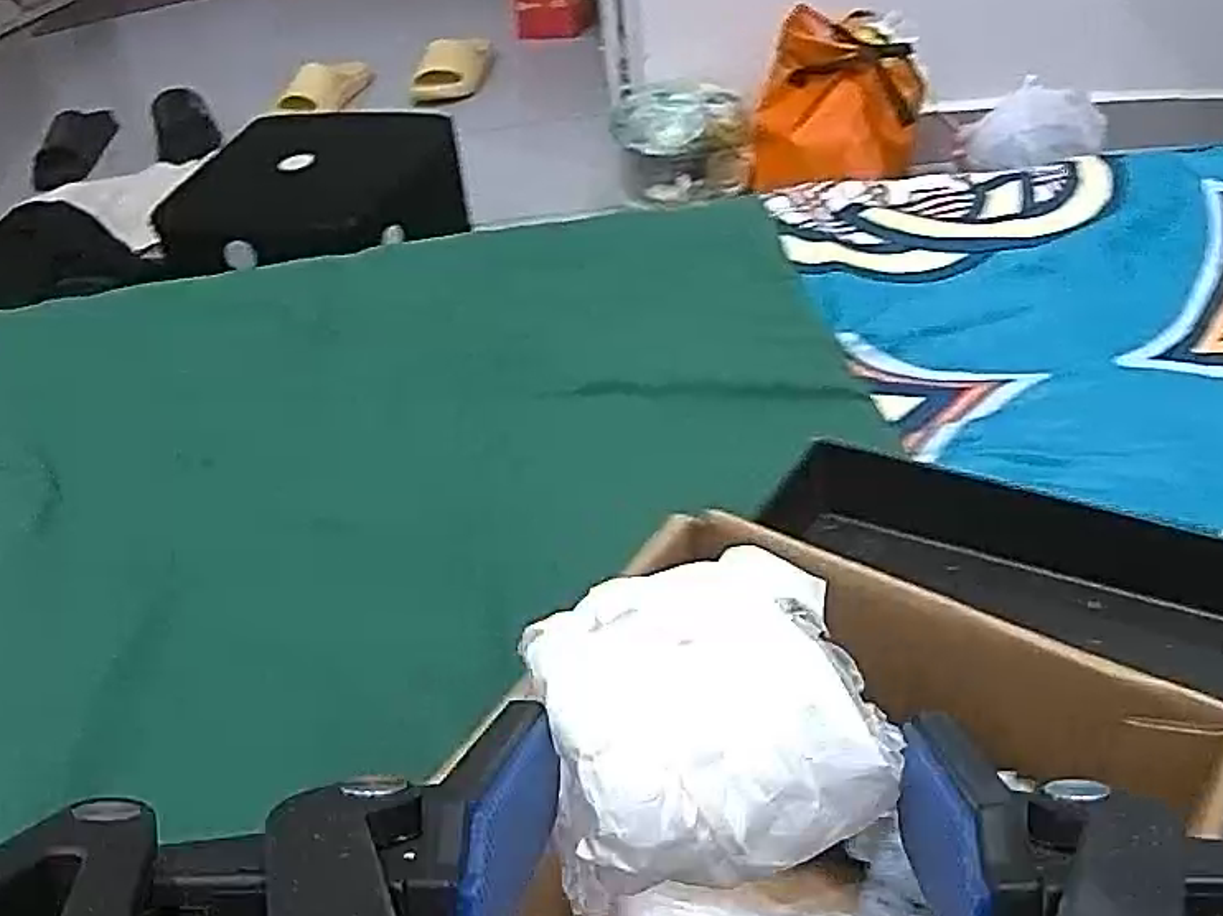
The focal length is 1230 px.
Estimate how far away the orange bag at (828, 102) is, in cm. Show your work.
Actual size ≈ 19.6 cm
Edges: (760, 95), (917, 112)
Size in pixels = sqrt((917 - 760)^2 + (112 - 95)^2) = 158 px
Distance from the camera = focal length * actual size / size in pixels = 1230 * 19.6 / 158 = 152.6 cm
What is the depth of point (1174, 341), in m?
0.554
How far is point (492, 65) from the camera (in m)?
2.064
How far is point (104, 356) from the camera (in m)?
0.606
